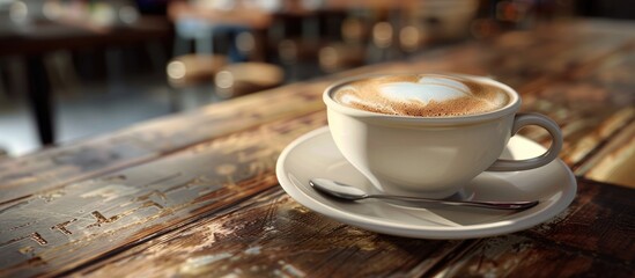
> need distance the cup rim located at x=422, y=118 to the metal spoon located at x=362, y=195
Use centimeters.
5.6 centimeters
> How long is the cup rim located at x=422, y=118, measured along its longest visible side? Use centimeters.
10.1 centimeters
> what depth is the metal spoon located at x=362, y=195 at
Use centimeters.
44.5 centimeters
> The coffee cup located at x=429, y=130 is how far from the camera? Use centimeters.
42.0 centimeters
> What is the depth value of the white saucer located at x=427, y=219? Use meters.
0.432 meters
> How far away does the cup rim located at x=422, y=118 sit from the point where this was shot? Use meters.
0.416 meters
